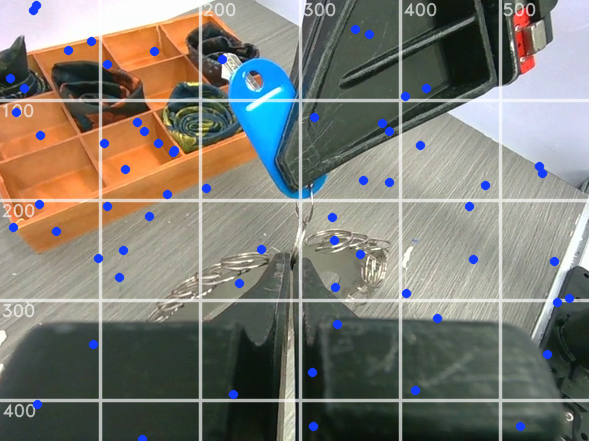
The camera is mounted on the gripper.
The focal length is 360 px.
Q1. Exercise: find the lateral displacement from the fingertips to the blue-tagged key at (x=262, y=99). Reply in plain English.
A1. The arm's lateral step to align the jaws with the blue-tagged key at (x=262, y=99) is 8 mm left.

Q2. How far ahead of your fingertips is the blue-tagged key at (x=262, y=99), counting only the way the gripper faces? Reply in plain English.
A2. Along the gripper's pointing direction, the blue-tagged key at (x=262, y=99) lies ahead of the fingertips by 19 mm.

